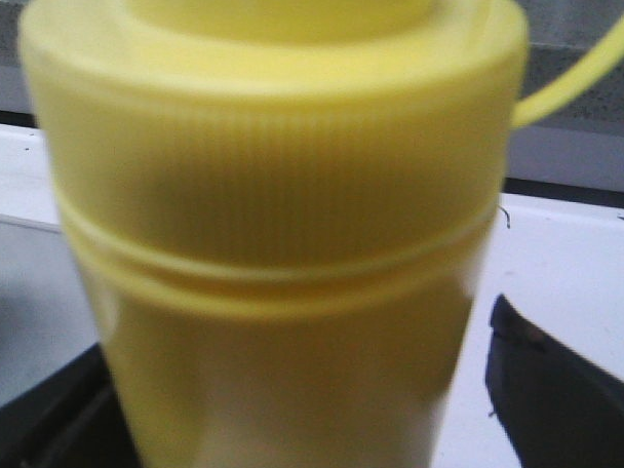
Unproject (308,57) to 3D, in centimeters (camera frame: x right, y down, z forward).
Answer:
(-0.1, -5.8, 16.6)

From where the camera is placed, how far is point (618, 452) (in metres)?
0.07

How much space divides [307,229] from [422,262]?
0.05m

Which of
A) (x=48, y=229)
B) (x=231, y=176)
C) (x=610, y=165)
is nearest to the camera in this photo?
(x=231, y=176)

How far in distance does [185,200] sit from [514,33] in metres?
0.19

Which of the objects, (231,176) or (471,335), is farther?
(471,335)

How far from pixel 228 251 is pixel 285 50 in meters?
0.08

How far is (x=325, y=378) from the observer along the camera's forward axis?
0.337ft

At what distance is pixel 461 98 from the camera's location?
0.601 ft

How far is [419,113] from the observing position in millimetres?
162

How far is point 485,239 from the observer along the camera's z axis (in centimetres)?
28.6

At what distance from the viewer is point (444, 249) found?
16.5 centimetres

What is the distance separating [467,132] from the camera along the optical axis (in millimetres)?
184

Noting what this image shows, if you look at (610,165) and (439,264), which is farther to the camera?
(610,165)

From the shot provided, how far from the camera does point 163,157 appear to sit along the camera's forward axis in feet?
0.45

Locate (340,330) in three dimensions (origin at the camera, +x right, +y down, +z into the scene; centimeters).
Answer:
(0.6, 2.1, 10.8)

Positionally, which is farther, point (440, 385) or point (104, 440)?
point (440, 385)

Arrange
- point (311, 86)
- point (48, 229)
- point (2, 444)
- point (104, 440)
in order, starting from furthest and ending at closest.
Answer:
point (48, 229)
point (311, 86)
point (104, 440)
point (2, 444)

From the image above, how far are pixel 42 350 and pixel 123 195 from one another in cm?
7.6

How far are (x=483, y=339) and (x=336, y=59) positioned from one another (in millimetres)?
147

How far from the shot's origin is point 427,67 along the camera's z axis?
0.18 meters

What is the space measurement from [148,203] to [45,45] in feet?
0.49

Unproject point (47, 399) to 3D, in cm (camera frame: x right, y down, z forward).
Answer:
(-4.2, 2.6, 8.2)
